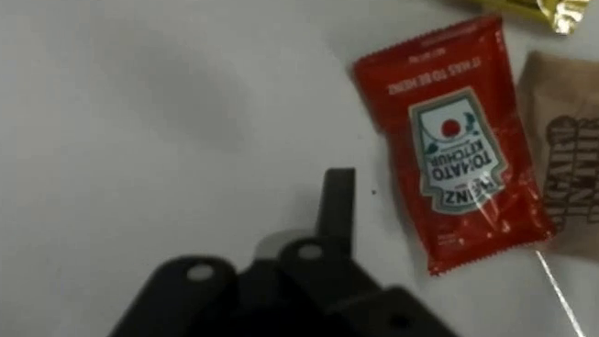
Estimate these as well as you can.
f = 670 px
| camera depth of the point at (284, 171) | 7.4 inches |
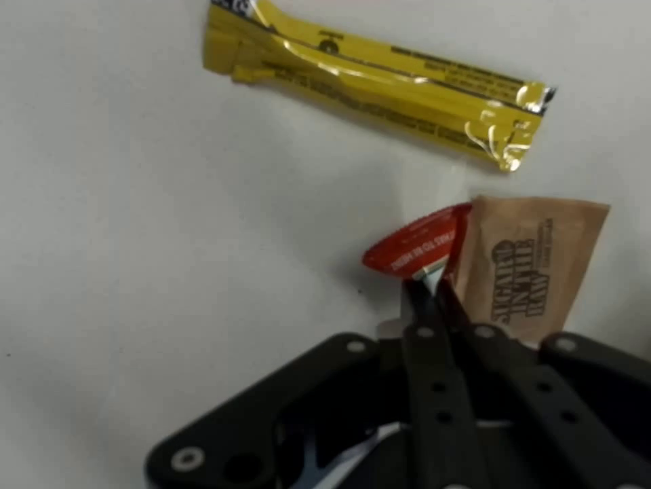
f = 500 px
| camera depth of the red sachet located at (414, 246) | 6.2 inches |
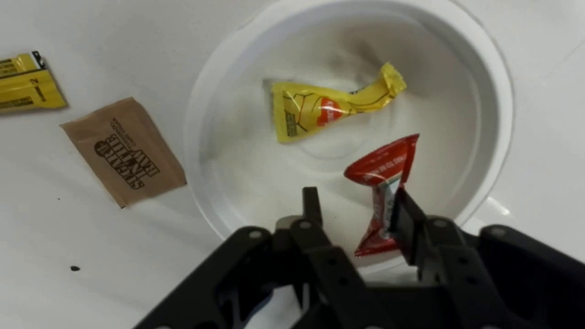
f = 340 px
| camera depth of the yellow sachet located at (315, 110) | 7.2 inches |
